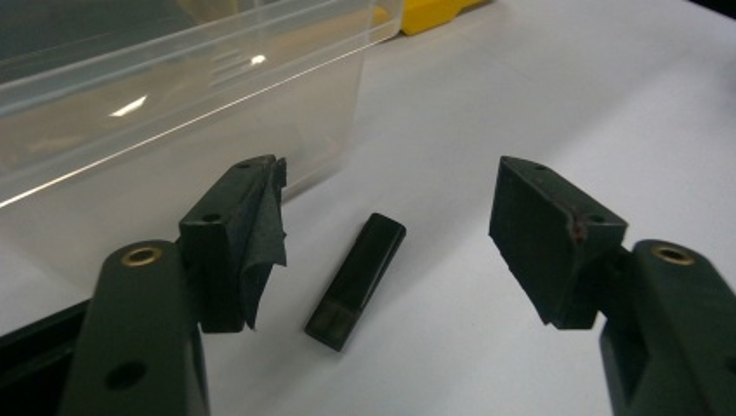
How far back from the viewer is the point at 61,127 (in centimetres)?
6.8

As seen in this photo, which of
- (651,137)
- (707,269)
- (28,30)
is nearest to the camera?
(707,269)

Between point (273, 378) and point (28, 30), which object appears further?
point (28, 30)

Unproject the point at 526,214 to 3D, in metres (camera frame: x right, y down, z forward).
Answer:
(0.040, 0.001, 0.094)

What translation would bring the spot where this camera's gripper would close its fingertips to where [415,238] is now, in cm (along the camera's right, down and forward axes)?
(1.8, 1.9, 7.2)

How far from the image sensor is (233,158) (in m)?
0.122

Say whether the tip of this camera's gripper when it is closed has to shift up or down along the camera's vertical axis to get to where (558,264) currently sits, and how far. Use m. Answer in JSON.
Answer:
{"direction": "down", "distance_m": 0.017}

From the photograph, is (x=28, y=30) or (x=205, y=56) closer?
(x=205, y=56)

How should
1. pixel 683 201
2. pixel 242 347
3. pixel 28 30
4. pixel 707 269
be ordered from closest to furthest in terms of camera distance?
pixel 707 269 < pixel 242 347 < pixel 28 30 < pixel 683 201

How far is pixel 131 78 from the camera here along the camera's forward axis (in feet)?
0.235

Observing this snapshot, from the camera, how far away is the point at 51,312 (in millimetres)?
138

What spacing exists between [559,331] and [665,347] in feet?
0.381

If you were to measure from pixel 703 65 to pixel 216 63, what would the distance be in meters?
0.410

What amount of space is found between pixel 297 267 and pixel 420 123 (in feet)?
0.390

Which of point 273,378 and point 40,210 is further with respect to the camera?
point 273,378

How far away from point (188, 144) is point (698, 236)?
0.254 metres

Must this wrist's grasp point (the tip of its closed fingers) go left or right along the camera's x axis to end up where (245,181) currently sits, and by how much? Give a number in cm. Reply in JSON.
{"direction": "left", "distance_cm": 3.5}

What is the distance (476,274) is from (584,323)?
3.51 inches

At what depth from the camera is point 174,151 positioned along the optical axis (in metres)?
0.102

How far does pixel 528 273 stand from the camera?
3.71 inches

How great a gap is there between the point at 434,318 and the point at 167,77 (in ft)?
0.421

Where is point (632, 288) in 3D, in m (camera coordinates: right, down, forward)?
(0.050, 0.015, 0.070)

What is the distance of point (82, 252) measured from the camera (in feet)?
0.348

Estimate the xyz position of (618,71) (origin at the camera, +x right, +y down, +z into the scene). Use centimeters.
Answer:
(19.9, -10.8, 29.6)

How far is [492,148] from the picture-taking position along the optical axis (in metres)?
0.224

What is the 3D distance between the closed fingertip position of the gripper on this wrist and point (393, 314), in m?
0.068

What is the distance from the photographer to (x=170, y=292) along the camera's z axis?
64 mm
